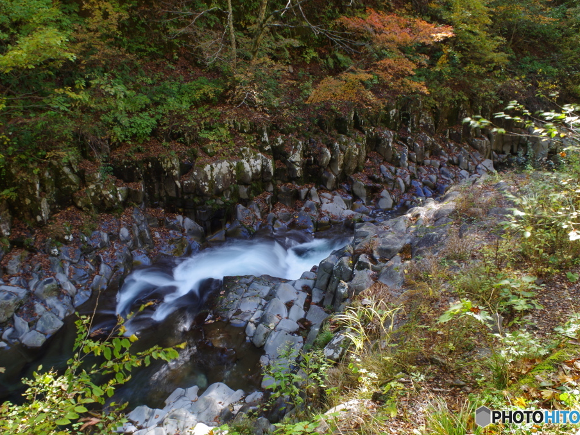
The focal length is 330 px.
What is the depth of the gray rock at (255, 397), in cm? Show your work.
Endpoints: (244, 402), (263, 393)
Actual size ≈ 28.8 cm
Size in pixels = √((263 − 244)² + (402 − 393)²) = 21 px
Distance from the camera = focal length × actual size / size in pixels = 330 × 28.8 / 21 = 452.6 cm
